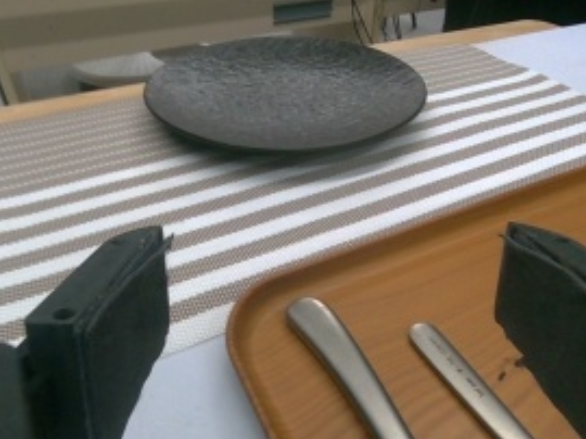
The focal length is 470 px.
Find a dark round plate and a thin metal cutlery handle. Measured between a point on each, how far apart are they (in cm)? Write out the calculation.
Dark round plate: at (296, 92), depth ≈ 37.2 cm
Thin metal cutlery handle: at (320, 329), depth ≈ 18.8 cm
Offset in the image plane ≈ 14.6 cm
Depth offset = 37.2 − 18.8 = 18.4 cm
Distance = √(offset in the image plane² + depth offset²) = √(14.6² + 18.4²) = 23.5 cm
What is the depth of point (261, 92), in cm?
37.1
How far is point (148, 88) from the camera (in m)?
0.341
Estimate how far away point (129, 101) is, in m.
0.381
